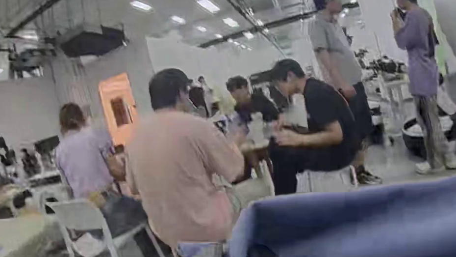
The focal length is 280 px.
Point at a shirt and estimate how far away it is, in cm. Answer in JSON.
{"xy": [174, 151], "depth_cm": 122.8}
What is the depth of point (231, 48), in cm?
788.4
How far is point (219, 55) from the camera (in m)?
7.952
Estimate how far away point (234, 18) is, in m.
7.846
